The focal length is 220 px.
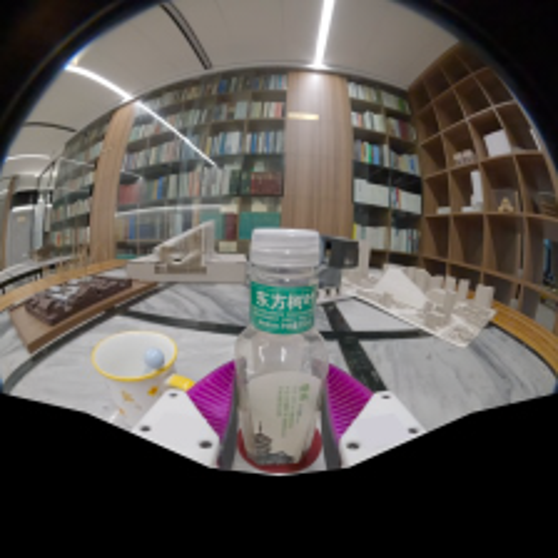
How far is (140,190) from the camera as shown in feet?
7.265

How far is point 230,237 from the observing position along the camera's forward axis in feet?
7.463

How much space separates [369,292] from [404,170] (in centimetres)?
220.6

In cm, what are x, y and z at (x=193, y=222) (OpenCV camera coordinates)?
(-96.6, -62.0, 225.6)

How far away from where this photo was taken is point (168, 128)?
79.84 inches

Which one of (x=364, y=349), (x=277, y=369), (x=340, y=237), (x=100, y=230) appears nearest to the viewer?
(x=277, y=369)

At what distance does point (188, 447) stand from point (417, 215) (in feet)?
9.513

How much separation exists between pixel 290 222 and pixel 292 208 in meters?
0.158

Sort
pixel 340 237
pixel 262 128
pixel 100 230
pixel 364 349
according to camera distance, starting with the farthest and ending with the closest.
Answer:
1. pixel 100 230
2. pixel 262 128
3. pixel 340 237
4. pixel 364 349

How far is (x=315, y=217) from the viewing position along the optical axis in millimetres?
2145

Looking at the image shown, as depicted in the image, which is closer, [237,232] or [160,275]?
[160,275]

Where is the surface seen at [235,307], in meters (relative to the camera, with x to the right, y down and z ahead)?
(-0.121, 0.081, 0.588)

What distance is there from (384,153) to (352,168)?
525mm

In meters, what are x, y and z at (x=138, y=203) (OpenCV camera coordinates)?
(-1.819, -0.971, 2.247)

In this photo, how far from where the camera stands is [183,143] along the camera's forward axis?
208.0 centimetres

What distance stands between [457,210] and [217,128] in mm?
2821

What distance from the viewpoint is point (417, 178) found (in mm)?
2119

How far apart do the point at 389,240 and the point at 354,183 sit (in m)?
0.750

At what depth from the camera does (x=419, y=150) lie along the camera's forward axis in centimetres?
191.1

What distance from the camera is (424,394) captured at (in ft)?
0.758

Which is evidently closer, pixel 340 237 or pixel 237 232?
pixel 340 237

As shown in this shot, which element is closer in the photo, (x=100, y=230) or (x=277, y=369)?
(x=277, y=369)

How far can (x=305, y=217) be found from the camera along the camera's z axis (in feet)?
7.053
